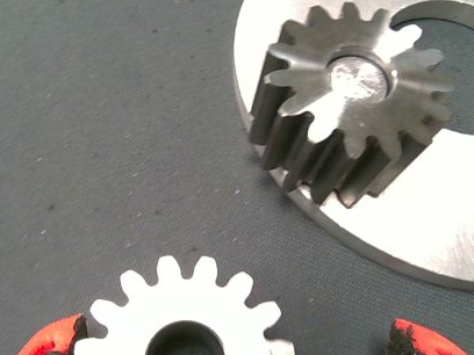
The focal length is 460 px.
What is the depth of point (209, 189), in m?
0.13
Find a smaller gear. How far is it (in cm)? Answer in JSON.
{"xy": [347, 107], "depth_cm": 9.7}
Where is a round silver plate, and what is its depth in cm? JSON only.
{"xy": [472, 217], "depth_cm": 12.2}
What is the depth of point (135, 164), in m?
0.13
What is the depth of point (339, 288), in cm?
12.1
